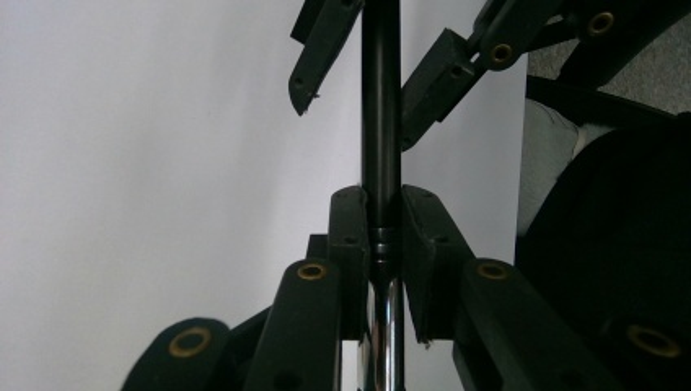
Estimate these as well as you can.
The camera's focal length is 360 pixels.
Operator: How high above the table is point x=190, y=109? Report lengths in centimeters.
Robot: 0.0
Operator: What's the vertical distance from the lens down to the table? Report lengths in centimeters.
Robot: 20.9
